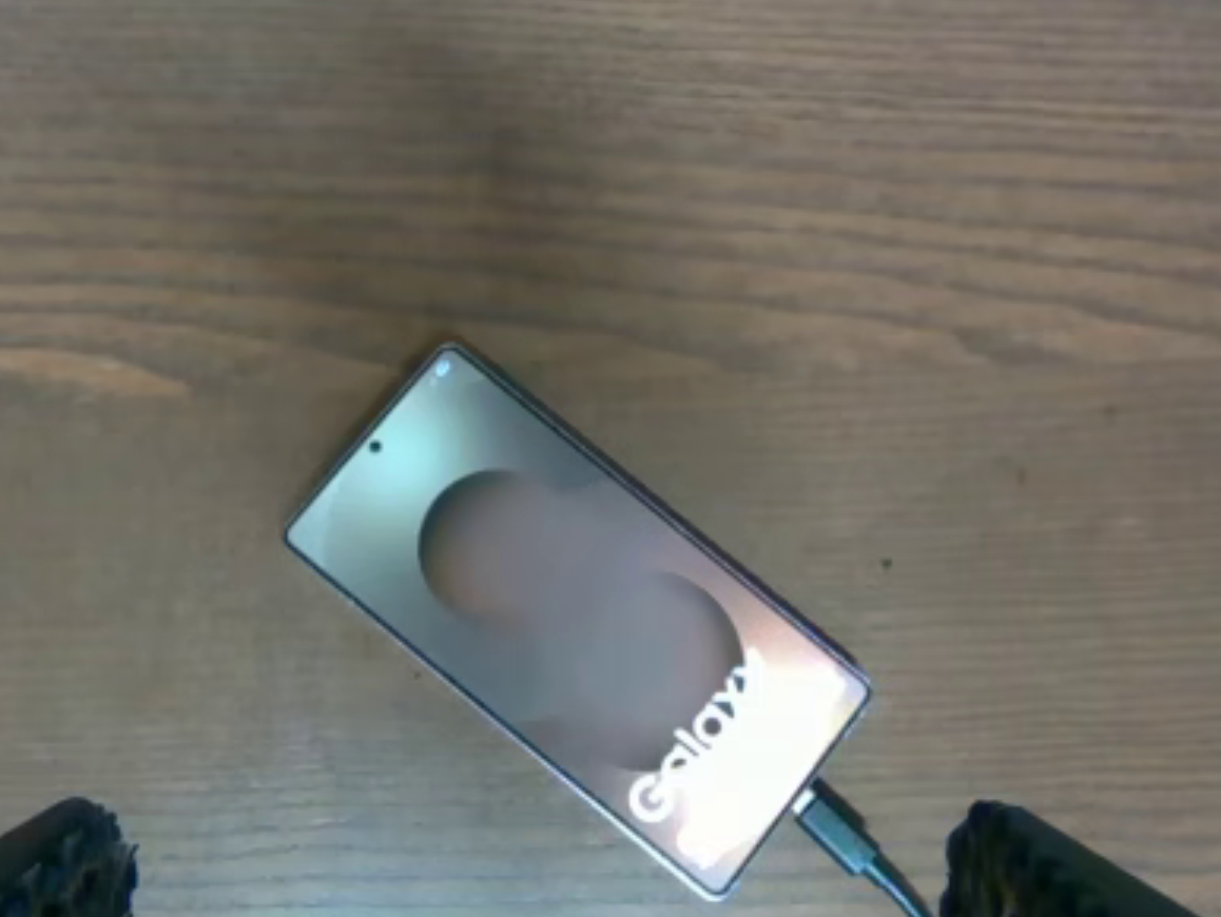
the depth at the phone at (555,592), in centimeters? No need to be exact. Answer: About 29 cm.
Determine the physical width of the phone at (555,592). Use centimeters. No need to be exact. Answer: About 8 cm.
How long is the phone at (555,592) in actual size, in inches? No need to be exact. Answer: About 6 in.
